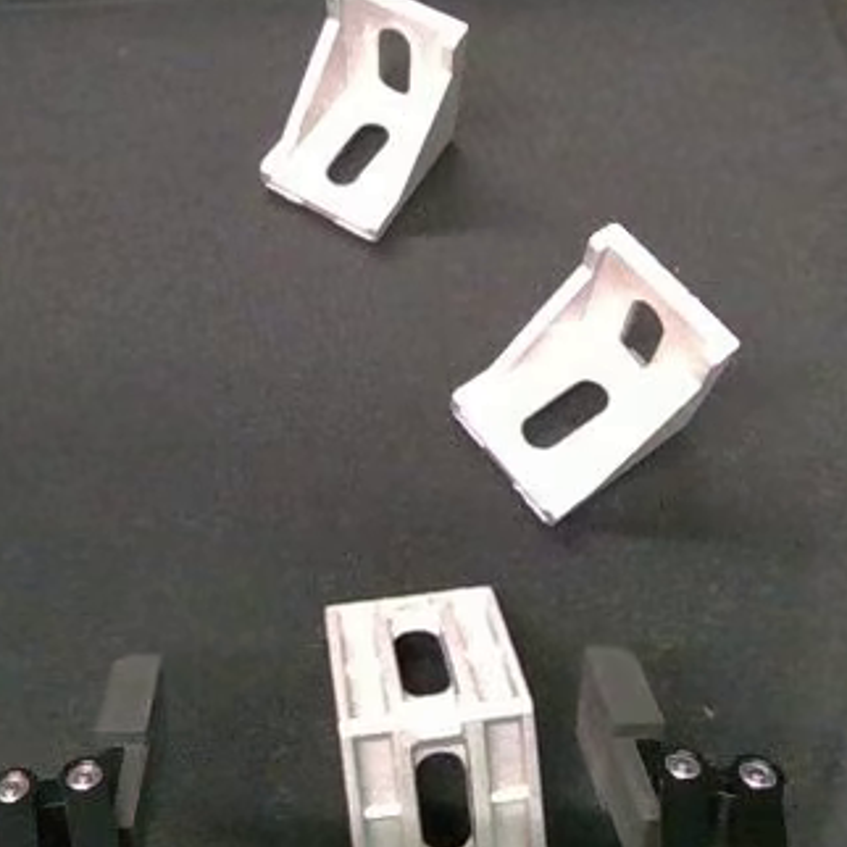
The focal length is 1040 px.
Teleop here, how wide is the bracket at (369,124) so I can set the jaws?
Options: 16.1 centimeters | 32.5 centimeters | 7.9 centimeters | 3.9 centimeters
3.9 centimeters
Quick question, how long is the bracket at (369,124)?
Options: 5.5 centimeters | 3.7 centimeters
5.5 centimeters
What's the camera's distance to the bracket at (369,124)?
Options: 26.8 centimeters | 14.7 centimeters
26.8 centimeters
